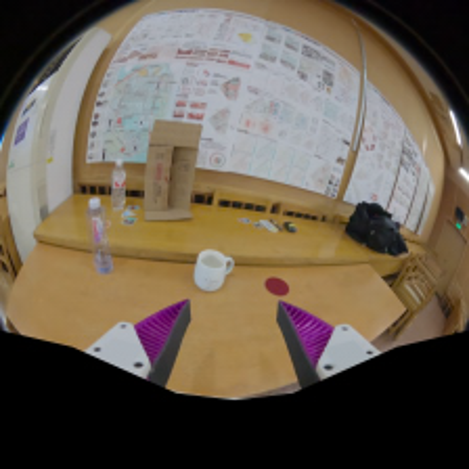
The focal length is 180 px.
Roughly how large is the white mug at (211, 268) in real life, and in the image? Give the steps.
True span ≈ 12.2 cm
Endpoints: (199, 288), (221, 252)
Span in the image = sqrt((221 - 199)^2 + (288 - 252)^2) = 42 px
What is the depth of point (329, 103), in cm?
82.1
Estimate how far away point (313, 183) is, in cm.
109.9
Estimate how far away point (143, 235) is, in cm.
59.9
